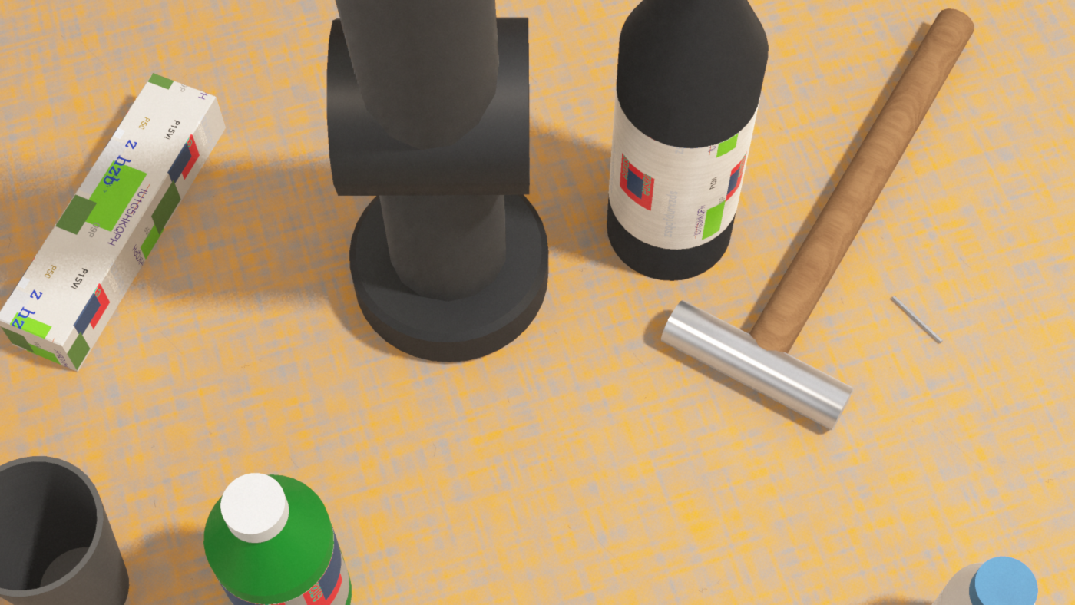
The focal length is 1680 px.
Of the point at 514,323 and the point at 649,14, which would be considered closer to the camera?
the point at 649,14

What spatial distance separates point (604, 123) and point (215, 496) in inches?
13.08

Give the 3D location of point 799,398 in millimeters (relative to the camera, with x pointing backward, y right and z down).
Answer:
(-944, 147, 54)

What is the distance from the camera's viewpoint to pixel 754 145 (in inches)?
41.08

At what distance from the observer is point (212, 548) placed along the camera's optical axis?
81.4cm

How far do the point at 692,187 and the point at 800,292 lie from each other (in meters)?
0.110

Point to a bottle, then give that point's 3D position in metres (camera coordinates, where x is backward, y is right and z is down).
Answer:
(275, 544), at (-0.797, -0.124, 0.115)

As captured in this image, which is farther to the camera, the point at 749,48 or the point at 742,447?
the point at 742,447

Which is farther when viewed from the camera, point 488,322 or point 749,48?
point 488,322

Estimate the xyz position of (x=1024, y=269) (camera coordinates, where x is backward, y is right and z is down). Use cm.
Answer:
(-100.4, 29.1, -2.0)

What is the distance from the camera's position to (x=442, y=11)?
66.6cm

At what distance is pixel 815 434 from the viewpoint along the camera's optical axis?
3.141ft

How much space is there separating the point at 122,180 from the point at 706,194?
34.6 cm

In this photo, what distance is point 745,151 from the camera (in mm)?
907

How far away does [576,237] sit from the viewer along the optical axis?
1015 millimetres

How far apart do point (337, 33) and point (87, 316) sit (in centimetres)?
26.1

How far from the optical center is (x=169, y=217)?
40.08 inches

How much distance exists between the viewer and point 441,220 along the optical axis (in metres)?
0.873
